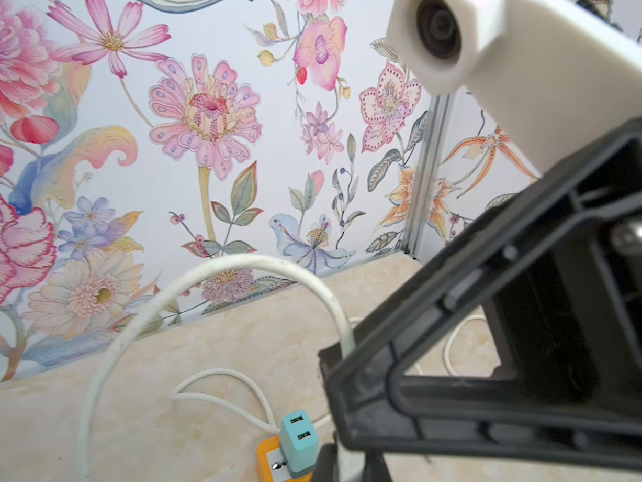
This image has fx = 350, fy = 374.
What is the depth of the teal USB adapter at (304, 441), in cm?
35.9
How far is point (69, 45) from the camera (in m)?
0.364
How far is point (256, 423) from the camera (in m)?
0.403
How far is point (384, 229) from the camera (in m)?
0.841
